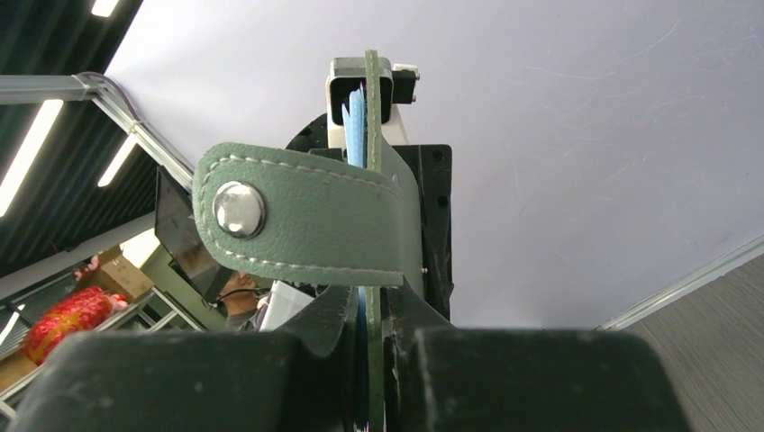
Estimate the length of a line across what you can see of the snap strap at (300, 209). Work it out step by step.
Physical span ≈ 2.8 cm
Edge pixels: (291, 281), (308, 153)
Span in the image = √((308 − 291)² + (281 − 153)²) = 129 px
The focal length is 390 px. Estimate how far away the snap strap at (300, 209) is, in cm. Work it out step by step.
Depth = focal length × physical span / span in the image = 390 × 2.8 / 129 = 8.5 cm
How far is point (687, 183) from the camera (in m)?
0.590
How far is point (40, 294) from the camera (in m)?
3.475
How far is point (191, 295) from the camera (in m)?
4.270
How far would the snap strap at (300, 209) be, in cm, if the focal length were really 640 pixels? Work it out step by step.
Depth = focal length × physical span / span in the image = 640 × 2.8 / 129 = 13.9 cm
